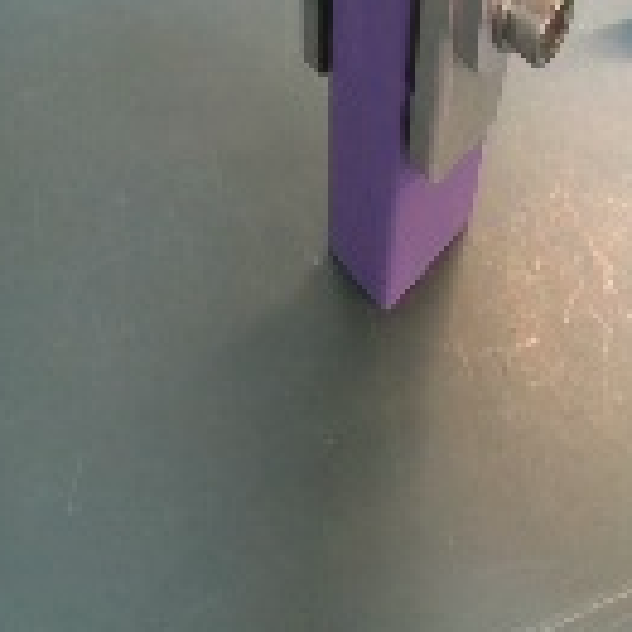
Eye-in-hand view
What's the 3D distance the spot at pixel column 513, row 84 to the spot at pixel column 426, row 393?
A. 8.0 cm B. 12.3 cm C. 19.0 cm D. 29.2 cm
A

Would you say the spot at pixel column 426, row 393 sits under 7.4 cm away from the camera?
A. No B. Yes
A

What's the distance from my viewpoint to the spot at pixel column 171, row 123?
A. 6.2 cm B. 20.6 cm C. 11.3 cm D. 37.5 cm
B

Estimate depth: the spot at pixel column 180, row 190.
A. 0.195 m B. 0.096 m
A

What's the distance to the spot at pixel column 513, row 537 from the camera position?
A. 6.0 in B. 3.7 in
A

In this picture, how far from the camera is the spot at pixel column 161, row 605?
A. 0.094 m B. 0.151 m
B

